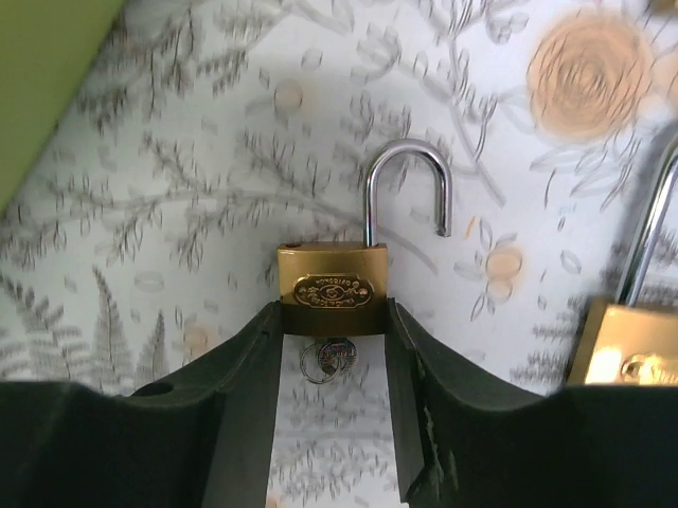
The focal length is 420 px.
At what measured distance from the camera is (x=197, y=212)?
144mm

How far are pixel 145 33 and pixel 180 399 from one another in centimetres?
11.8

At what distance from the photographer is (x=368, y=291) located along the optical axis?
5.47 inches

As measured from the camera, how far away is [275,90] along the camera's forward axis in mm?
134

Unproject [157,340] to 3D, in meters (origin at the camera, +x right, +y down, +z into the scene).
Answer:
(-0.069, 0.031, 0.157)

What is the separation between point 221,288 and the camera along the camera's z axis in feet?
0.50

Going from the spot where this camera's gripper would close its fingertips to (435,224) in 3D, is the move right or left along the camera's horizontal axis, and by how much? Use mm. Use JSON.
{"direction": "right", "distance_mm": 35}

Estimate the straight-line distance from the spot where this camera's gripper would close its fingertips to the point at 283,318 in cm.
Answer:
1.9

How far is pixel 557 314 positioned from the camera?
15.4cm

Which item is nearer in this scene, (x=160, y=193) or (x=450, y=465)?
(x=450, y=465)

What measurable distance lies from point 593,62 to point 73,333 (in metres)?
0.20

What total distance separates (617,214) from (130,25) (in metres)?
0.17

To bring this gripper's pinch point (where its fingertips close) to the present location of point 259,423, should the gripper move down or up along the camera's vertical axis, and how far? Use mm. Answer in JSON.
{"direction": "down", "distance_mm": 20}

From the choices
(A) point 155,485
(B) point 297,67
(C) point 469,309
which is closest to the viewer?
(A) point 155,485

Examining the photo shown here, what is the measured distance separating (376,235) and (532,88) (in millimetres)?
69

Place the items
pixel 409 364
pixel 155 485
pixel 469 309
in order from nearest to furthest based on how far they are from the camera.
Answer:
pixel 155 485, pixel 409 364, pixel 469 309

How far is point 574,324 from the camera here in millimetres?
155

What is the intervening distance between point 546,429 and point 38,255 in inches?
6.65

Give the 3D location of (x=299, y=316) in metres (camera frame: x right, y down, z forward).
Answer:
(-0.014, 0.020, 0.141)

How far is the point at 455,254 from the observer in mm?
148

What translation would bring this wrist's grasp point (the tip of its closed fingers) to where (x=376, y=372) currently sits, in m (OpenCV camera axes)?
(0.016, 0.024, 0.011)

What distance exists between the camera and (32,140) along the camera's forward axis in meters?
0.12

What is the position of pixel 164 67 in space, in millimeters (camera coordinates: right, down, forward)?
(-56, -61, 132)

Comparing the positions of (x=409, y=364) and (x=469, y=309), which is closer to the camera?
(x=409, y=364)

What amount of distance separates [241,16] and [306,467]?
168 millimetres

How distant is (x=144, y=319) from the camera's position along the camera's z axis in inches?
6.08
